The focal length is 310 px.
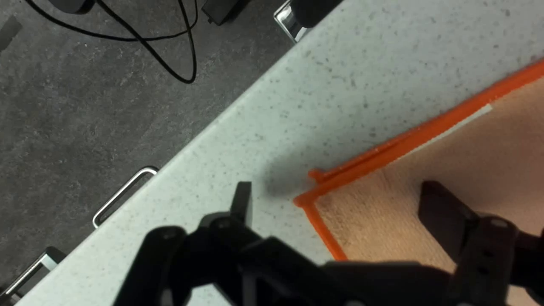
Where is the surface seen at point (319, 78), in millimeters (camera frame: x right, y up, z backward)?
(23, 37, -152)

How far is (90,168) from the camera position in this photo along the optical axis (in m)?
1.291

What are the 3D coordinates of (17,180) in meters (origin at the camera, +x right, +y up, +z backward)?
(-1.104, -0.117, -1.350)

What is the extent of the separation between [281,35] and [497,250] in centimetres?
100.2

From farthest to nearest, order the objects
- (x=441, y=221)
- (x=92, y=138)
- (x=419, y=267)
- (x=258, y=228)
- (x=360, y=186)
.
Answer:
(x=92, y=138)
(x=258, y=228)
(x=360, y=186)
(x=441, y=221)
(x=419, y=267)

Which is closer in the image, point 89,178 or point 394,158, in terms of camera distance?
point 394,158

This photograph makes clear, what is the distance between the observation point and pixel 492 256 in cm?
9.0

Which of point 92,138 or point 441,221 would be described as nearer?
point 441,221

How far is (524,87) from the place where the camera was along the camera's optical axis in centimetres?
13.8

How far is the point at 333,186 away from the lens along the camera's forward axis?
162 millimetres

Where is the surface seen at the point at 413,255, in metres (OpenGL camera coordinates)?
(0.078, -0.057, -0.173)

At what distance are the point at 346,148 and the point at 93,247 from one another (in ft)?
0.581

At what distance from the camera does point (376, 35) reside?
0.143 meters

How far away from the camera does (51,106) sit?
3.991ft

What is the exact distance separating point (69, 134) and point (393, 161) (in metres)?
1.401

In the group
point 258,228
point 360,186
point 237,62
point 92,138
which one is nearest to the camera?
point 360,186

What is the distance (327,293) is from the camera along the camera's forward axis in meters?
0.074

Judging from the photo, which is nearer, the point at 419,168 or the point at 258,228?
the point at 419,168

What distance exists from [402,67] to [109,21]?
3.942ft

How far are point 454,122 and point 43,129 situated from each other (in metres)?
1.502

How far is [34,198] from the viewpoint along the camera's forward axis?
1.372 m

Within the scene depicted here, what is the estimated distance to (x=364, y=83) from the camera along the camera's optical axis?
0.493ft

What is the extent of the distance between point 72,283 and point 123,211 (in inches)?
3.12
